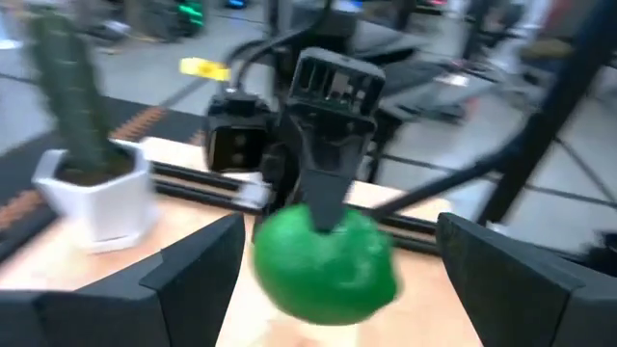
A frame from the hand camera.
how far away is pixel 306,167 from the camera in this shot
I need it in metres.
0.18m
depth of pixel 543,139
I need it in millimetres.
408mm
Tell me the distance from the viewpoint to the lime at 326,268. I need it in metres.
0.15m
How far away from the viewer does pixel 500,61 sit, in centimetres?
346cm
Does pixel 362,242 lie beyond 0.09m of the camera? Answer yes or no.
yes
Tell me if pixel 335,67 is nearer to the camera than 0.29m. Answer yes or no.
yes
